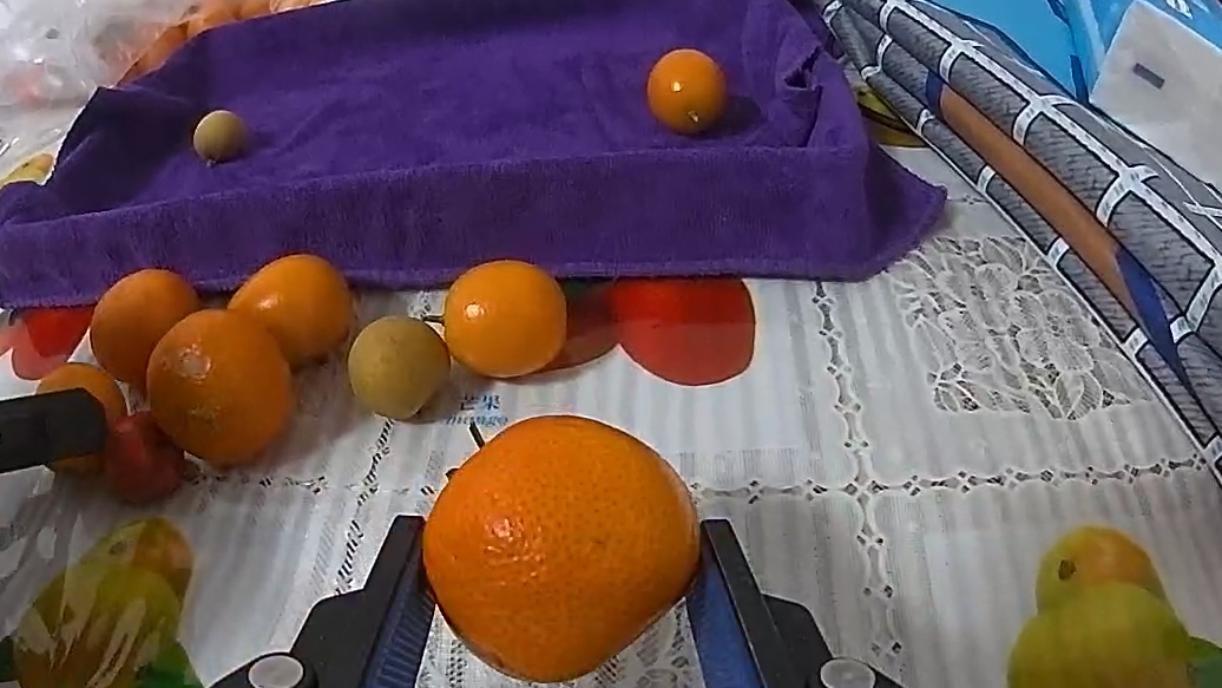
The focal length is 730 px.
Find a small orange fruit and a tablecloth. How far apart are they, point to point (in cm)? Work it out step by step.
Small orange fruit: pixel (688, 85), depth ≈ 25.7 cm
Tablecloth: pixel (904, 378), depth ≈ 18.3 cm
Difference in the image plane ≈ 11.6 cm
Depth difference = 25.7 - 18.3 = 7.4 cm
Distance = √(difference in the image plane² + depth difference²) = √(11.6² + 7.4²) = 13.8 cm
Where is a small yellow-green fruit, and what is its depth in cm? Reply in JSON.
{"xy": [217, 135], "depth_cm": 30.0}
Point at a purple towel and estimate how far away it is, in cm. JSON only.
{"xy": [455, 139], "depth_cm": 29.2}
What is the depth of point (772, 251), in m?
0.21
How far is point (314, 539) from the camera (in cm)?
16.9
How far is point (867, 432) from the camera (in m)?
0.17
